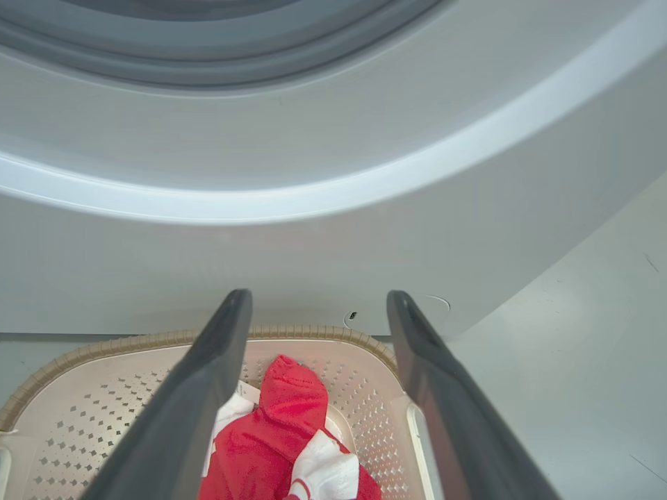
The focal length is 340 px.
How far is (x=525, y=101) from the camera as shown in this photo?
154 mm

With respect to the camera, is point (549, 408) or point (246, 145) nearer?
point (246, 145)

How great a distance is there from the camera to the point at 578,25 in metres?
0.131

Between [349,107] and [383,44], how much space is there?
1.22 inches

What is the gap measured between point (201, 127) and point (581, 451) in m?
0.485

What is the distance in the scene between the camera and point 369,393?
0.262 m

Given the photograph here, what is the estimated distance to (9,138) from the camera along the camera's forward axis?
158 mm

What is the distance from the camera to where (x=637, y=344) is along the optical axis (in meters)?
0.471

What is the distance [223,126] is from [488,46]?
12.4 centimetres

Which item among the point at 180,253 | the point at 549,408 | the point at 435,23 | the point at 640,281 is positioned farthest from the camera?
the point at 640,281

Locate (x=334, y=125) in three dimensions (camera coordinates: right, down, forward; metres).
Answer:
(0.001, -0.061, 0.167)

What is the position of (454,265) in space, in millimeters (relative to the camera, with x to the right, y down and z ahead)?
(91, 12, 258)

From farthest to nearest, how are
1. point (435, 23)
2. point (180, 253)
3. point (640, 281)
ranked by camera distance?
point (640, 281) > point (180, 253) > point (435, 23)

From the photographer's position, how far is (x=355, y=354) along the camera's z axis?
25.2 cm

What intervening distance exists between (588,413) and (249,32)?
510 millimetres

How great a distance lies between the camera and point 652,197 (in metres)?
0.708

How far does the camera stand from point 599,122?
0.154m

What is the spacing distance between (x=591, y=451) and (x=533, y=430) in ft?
0.228

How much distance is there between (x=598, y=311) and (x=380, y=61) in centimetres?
53.5

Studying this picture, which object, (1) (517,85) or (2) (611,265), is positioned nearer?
(1) (517,85)

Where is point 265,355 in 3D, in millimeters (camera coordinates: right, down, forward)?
(-52, 82, 260)

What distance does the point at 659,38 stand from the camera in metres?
0.124
